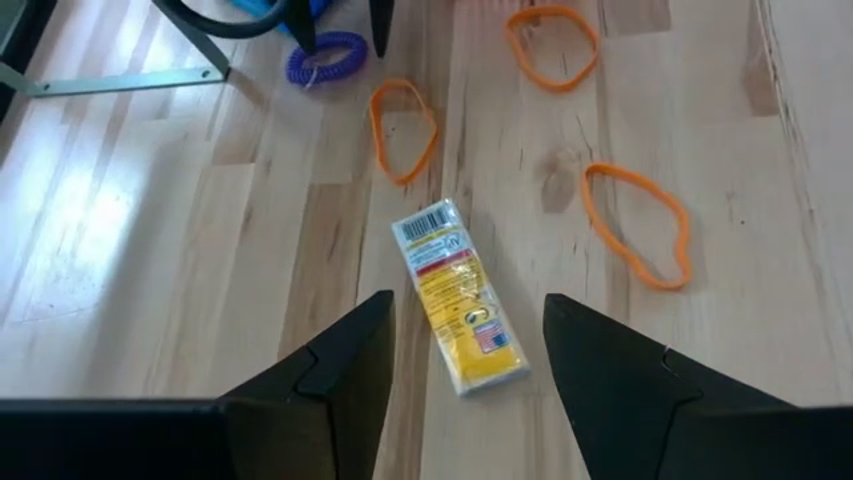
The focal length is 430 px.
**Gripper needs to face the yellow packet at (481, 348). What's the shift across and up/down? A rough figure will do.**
You'd go 15 mm to the right and 61 mm down.

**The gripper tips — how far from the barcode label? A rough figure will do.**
It's 127 mm.

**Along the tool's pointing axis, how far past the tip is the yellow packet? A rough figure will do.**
79 mm from the fingertips.

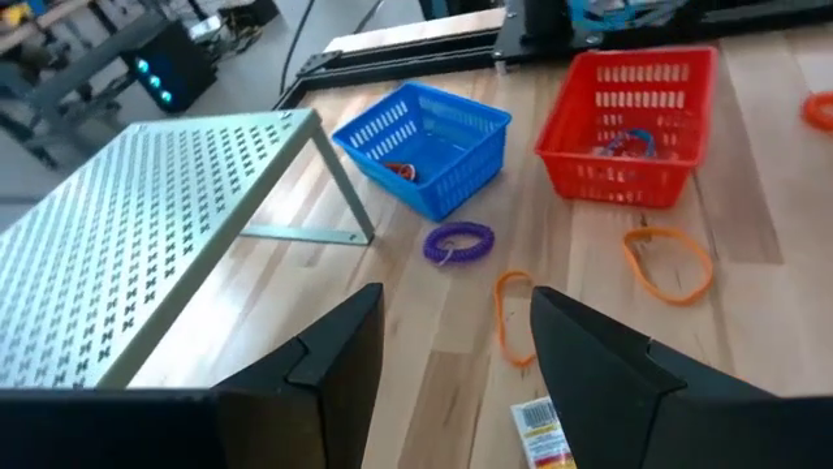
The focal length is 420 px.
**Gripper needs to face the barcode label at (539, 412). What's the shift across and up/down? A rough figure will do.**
You'd go 58 mm to the right and 120 mm down.

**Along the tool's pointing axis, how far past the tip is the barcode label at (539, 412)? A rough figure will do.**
96 mm from the fingertips.

